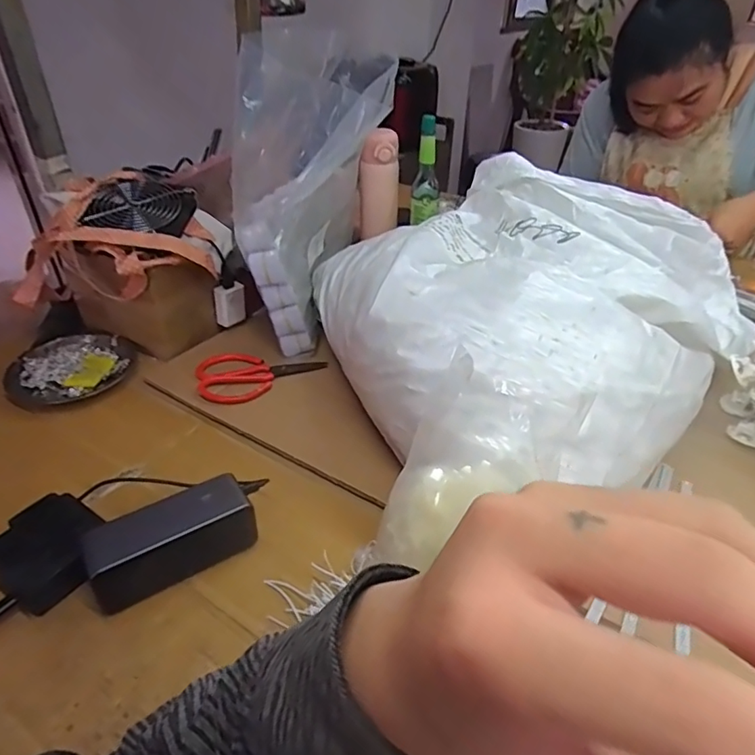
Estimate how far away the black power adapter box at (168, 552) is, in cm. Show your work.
Opposite edges: (88, 579), (250, 502)
True size ≈ 15.1 cm
Apparent size = √((250 − 88)² + (579 − 502)²) = 179 px
Focal length ≈ 530 px
Distance = focal length × true size / apparent size = 530 × 15.1 / 179 = 44.7 cm
